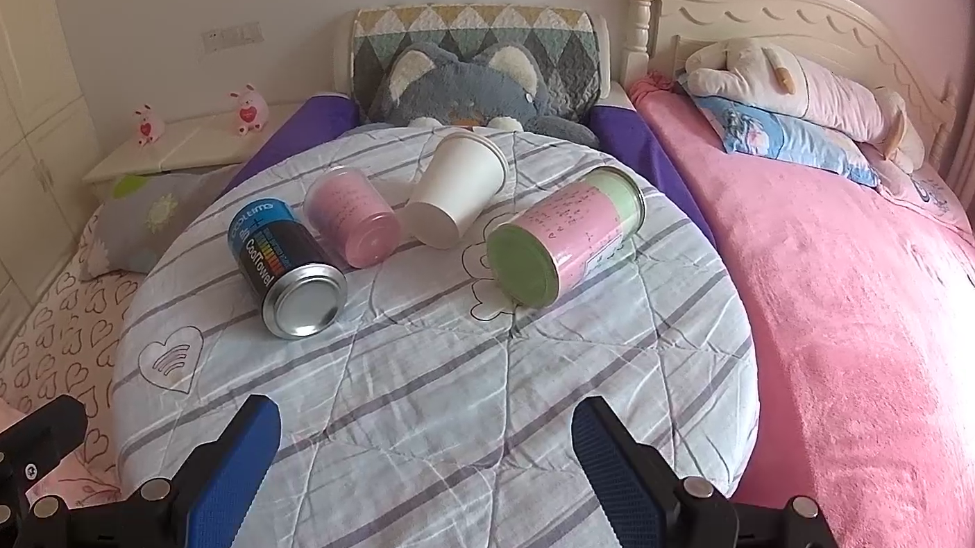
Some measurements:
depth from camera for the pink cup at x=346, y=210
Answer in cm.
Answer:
approximately 33.1 centimeters
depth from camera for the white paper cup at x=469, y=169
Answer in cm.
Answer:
approximately 35.8 centimeters
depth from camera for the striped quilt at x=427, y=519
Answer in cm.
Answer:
approximately 20.6 centimeters
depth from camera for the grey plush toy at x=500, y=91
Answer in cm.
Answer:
approximately 91.9 centimeters
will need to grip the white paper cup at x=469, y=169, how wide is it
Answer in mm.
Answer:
approximately 61 millimeters
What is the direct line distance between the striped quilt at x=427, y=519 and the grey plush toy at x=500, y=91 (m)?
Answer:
approximately 0.941 meters
